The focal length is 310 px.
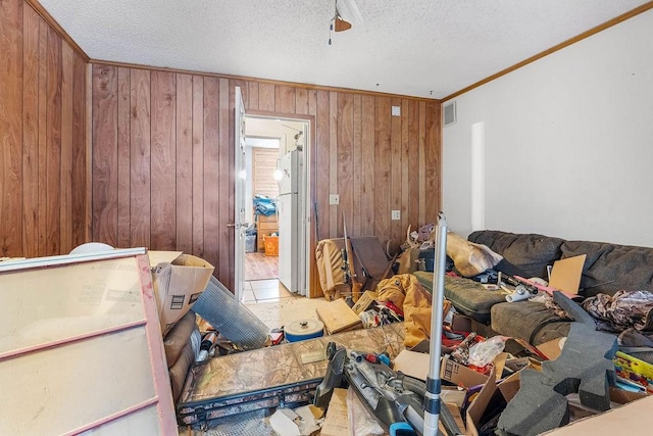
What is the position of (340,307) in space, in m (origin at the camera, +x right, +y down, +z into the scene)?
(0.11, 0.71, 2.47)

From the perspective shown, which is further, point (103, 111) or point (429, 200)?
point (429, 200)

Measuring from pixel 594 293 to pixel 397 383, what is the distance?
5.51 feet

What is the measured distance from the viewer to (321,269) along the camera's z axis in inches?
137

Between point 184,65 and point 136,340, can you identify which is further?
point 184,65

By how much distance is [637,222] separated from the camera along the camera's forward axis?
2199mm

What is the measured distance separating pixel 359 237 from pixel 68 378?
9.15 ft

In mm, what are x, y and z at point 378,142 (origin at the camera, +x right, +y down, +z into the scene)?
(631, -924, 3826)

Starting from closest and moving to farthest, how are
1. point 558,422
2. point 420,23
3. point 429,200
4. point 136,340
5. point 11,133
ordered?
point 558,422
point 136,340
point 11,133
point 420,23
point 429,200

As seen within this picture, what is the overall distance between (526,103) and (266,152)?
5805 mm

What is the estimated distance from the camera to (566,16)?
7.38 ft

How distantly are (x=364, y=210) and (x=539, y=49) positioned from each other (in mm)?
2239

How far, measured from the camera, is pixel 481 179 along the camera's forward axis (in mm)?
3514

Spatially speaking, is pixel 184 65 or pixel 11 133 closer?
pixel 11 133

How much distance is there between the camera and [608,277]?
2.03m

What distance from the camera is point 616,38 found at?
89.7 inches

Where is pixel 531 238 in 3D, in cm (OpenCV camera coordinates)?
(177, 18, 271)

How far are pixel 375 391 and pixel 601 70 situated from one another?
2850 mm

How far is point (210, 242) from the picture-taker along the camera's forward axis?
130 inches

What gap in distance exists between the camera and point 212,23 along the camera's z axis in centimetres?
234

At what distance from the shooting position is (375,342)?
75.7 inches

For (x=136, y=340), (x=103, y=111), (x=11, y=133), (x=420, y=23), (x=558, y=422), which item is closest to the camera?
(x=558, y=422)

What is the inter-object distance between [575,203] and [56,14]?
421cm
